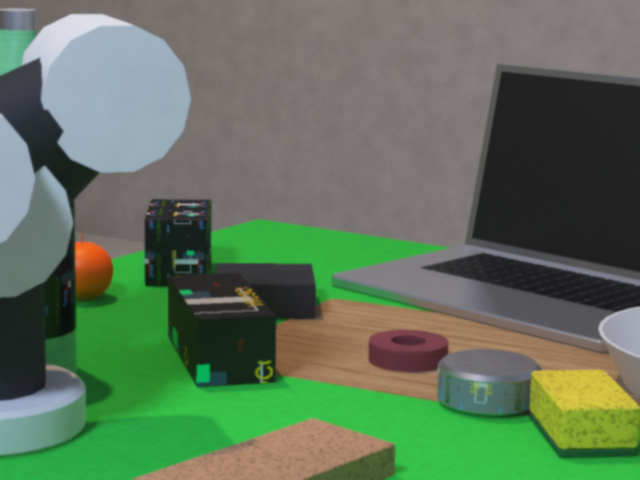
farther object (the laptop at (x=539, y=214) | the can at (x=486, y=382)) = laptop
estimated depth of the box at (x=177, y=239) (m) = 1.61
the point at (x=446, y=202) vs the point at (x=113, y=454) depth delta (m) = 3.26
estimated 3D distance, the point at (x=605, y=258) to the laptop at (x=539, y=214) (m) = 0.10
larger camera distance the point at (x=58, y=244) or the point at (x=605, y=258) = point at (x=605, y=258)
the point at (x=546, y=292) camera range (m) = 1.57
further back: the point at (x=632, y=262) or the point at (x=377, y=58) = point at (x=377, y=58)
